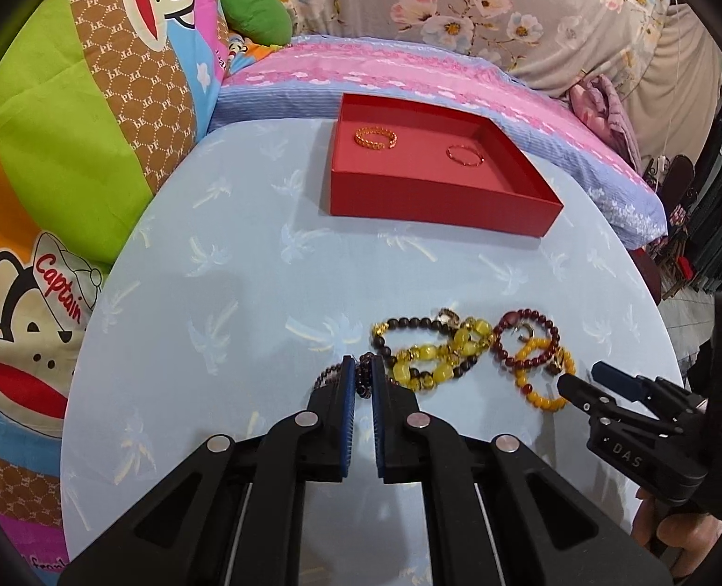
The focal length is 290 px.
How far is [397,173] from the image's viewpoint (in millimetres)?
313

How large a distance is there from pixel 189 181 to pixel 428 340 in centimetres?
30.7

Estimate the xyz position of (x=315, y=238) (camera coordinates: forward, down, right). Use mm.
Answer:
(240, -46, -39)

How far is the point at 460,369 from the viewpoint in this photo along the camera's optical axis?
180 millimetres

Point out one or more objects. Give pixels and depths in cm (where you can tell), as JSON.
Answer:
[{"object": "dark purple bead bracelet", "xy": [365, 380]}, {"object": "red tray", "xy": [437, 198], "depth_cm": 24.0}, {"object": "cartoon-print cushion", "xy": [82, 126]}]

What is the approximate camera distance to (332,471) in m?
0.061

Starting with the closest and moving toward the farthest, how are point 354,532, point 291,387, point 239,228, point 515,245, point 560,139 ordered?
1. point 354,532
2. point 291,387
3. point 239,228
4. point 515,245
5. point 560,139

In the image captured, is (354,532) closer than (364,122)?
Yes

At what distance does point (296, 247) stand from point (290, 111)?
0.339 metres

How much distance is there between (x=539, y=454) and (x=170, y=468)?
245mm

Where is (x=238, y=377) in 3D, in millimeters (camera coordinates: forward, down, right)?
(167, 55, -79)

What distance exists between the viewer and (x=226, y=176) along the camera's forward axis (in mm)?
284

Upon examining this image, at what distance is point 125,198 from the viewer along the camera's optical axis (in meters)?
0.220

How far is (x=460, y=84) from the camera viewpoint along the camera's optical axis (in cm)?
56.2

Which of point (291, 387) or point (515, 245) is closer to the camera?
point (291, 387)

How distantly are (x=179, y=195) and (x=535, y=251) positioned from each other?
393 millimetres

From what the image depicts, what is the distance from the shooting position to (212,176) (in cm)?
28.2

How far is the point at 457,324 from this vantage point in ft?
0.664
